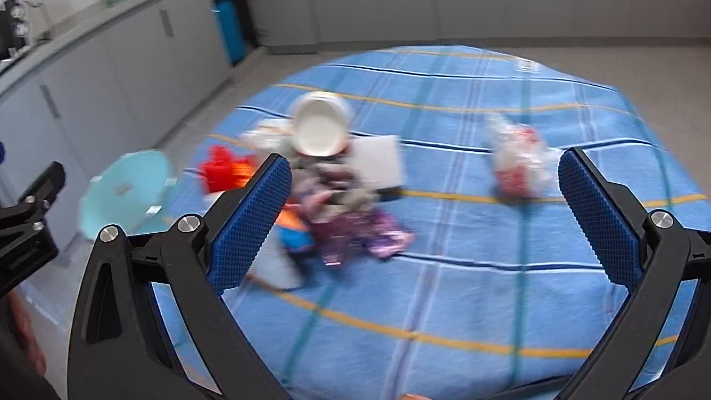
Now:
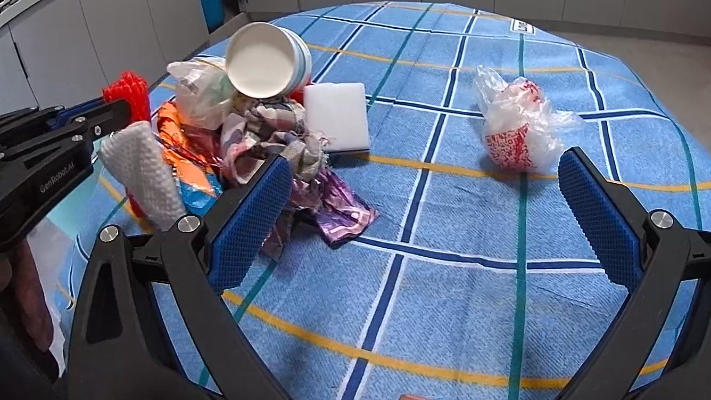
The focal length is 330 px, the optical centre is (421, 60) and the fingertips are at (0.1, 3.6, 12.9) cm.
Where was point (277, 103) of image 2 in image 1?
[332, 159]
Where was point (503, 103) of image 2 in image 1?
[506, 145]
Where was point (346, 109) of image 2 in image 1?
[385, 157]
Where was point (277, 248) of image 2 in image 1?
[340, 266]
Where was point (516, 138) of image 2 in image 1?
[517, 173]
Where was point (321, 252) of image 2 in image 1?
[373, 266]
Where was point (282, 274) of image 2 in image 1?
[346, 284]
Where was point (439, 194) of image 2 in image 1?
[461, 217]
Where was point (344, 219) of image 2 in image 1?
[387, 241]
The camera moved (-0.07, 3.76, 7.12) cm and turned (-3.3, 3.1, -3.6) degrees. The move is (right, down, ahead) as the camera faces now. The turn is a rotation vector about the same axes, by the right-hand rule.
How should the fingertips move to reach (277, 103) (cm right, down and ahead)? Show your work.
Same point in image 1: (332, 159)
Lens distortion: too large to triangulate
Depth ≈ 20.7 cm
Right of the camera ≈ -9.8 cm
Down from the camera ≈ 2.9 cm
Offset = (right, down, depth) - fingertips = (-9.8, 2.9, 20.7) - (0.1, 3.6, 12.9) = (-9.9, -0.7, 7.8) cm
Between the fingers? no
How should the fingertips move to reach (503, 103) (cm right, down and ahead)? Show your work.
Same point in image 1: (506, 145)
Lens distortion: too large to triangulate
Depth ≈ 23.7 cm
Right of the camera = (x - centre x) × depth / focal length = (503 - 421) × 23.7 / 330 = 5.9 cm
Down from the camera = (y - centre y) × depth / focal length = (103 - 60) × 23.7 / 330 = 3.1 cm
Offset = (right, down, depth) - fingertips = (5.9, 3.1, 23.7) - (0.1, 3.6, 12.9) = (5.8, -0.5, 10.8) cm
Between the fingers? no
